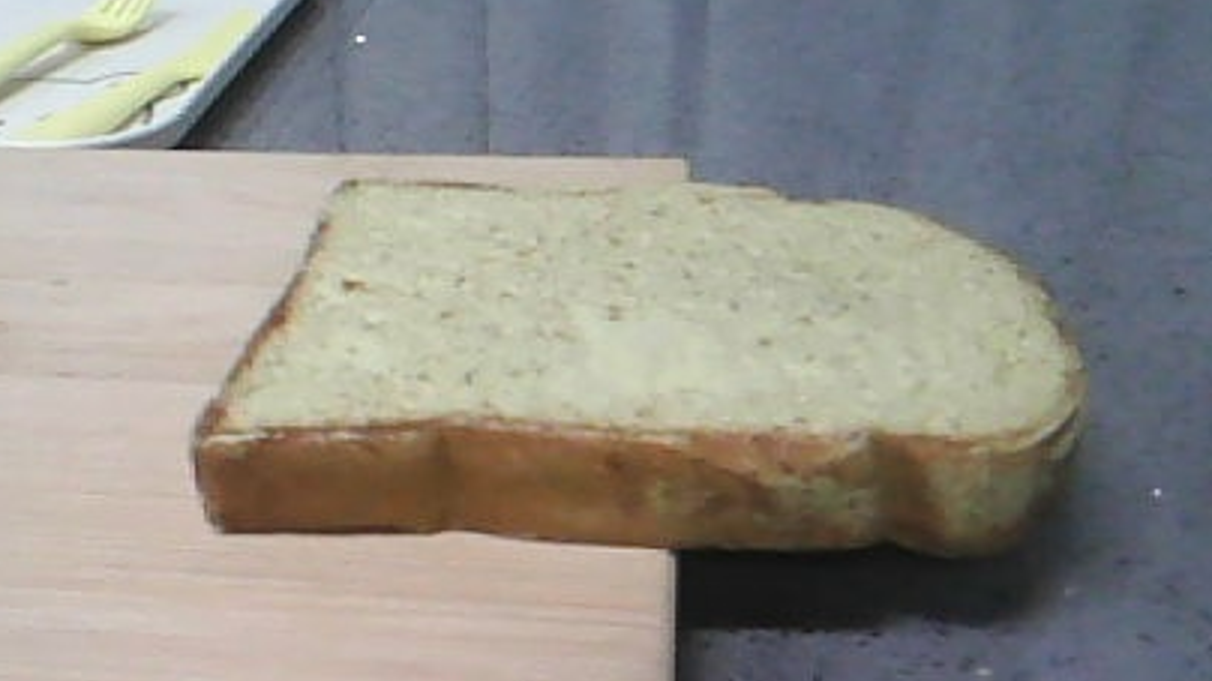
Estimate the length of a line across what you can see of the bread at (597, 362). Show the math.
True size ≈ 14.1 cm
Opposite edges: (248, 348), (1084, 382)
Size in pixels = sqrt((1084 - 248)^2 + (382 - 348)^2) = 837 px
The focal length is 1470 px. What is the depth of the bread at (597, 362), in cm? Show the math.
Distance = focal length * true size / size in pixels = 1470 * 14.1 / 837 = 24.8 cm
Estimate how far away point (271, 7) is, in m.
0.53
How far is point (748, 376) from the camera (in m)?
0.24
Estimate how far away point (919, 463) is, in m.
0.23
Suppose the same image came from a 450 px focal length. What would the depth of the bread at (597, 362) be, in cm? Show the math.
Distance = focal length * true size / size in pixels = 450 * 14.1 / 837 = 7.6 cm
